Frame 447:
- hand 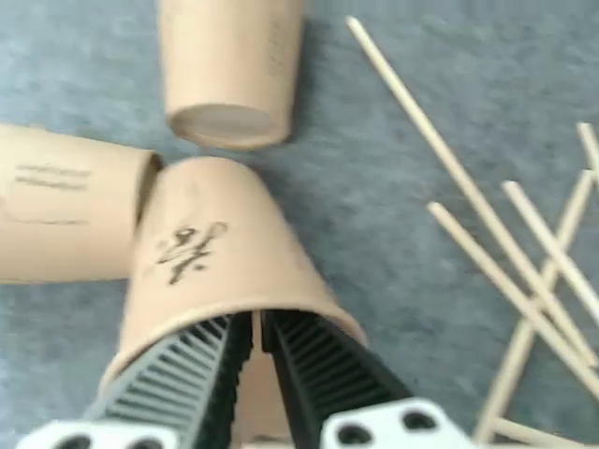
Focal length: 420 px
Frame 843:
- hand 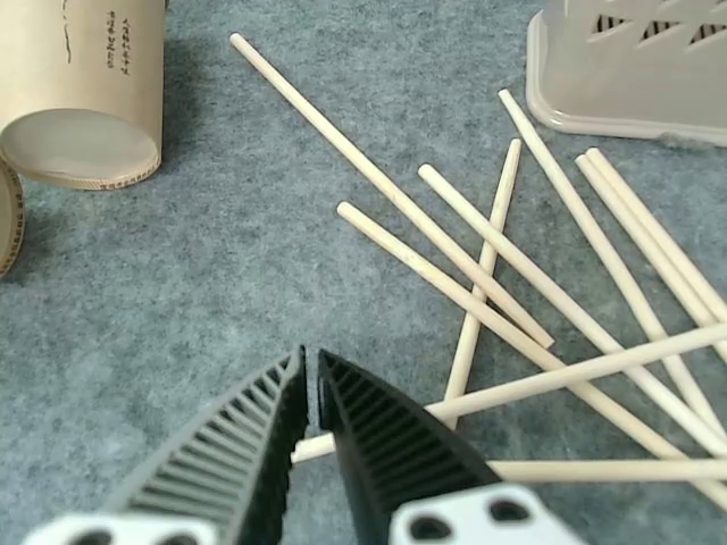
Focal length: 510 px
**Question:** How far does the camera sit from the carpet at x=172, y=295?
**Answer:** The depth is 197 millimeters.

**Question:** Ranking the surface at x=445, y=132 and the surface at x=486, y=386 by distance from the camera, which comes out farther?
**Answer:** the surface at x=445, y=132

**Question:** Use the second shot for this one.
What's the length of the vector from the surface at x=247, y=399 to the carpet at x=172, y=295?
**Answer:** The distance is about 104 millimeters.

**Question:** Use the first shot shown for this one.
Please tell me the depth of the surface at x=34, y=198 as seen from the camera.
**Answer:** Somewhere near 144 millimeters.

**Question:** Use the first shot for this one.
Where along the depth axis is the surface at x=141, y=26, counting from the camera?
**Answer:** The depth is 239 millimeters.

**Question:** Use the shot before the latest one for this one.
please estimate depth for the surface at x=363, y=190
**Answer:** 208 millimeters from the camera.

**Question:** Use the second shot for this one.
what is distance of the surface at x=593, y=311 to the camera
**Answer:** Its depth is about 188 millimeters.

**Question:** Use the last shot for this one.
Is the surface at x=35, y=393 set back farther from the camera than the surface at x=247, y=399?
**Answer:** Yes

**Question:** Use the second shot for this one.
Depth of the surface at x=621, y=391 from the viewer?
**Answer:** It's roughly 175 millimeters from the lens.

